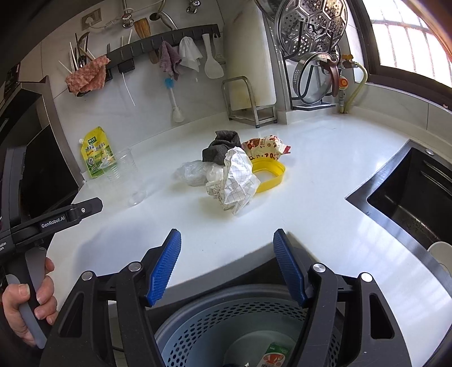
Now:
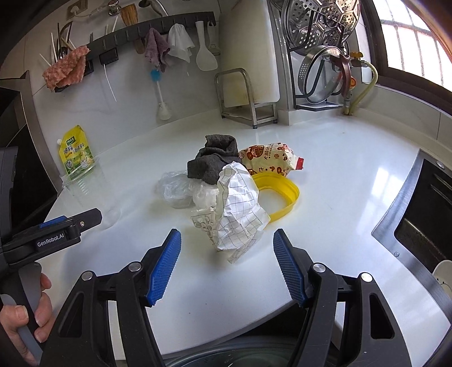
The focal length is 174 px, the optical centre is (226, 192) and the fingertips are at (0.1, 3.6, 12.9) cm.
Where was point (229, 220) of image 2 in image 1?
[232, 181]
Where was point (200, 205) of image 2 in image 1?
[212, 180]
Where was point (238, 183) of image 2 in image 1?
[237, 159]
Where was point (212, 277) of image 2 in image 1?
[220, 226]
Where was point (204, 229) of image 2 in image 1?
[215, 194]
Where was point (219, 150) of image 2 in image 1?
[226, 142]
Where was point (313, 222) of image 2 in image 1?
[296, 190]
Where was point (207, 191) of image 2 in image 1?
[217, 170]
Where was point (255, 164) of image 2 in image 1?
[253, 152]
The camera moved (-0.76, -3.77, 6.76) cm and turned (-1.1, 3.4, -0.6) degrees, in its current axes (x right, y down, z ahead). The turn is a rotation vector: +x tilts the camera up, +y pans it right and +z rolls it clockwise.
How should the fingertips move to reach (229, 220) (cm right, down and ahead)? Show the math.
Match in image 1: (232, 181)
Lens distortion: small
With the camera's turn undone = (232, 181) rotated by (1.1, -3.4, 0.6) degrees = (222, 178)
Parallax in y = 178 - 220 = -42 px
Pixels from centre = 178 - 192 = -14 px
Depth = (focal length * move down - pixels from centre * move ahead) / parallax = (174 * (-3.77) - (-14) * 6.76) / (-42) = (-655.98 - (-94.64)) / (-42) = -561.34 / (-42) = 13.4 cm
Right of the camera = (x - centre x) * depth / focal length = (229 - 226) * 13.4 / 174 = 0.2 cm
Down from the camera = (y - centre y) * depth / focal length = (220 - 192) * 13.4 / 174 = 2.2 cm
Offset = (right, down, depth) - fingertips = (0.2, 2.2, 13.4) - (0.1, 3.6, 12.9) = (0.1, -1.4, 0.5) cm
Would the fingertips close on that exact spot? maybe
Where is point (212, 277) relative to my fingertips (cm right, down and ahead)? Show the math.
Match in image 1: (220, 226)
Lens distortion: too large to triangulate
Depth by eye: about 14.0 cm
Right of the camera: about -1.3 cm
Down from the camera: about 7.4 cm
Offset = (right, down, depth) - fingertips = (-1.3, 7.4, 14.0) - (0.1, 3.6, 12.9) = (-1.4, 3.8, 1.1) cm
Would the fingertips close on that exact spot? no
